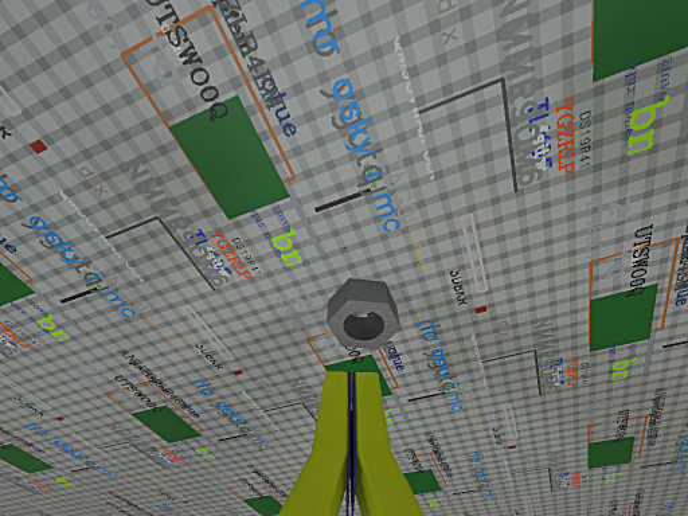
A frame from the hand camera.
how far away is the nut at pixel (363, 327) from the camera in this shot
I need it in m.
0.178 m
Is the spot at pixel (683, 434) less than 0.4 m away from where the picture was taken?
yes
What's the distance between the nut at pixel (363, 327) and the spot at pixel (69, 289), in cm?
15.8 cm
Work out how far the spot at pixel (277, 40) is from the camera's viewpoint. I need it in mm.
114 mm
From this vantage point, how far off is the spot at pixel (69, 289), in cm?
17.7 cm
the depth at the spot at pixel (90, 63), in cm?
11.9 cm
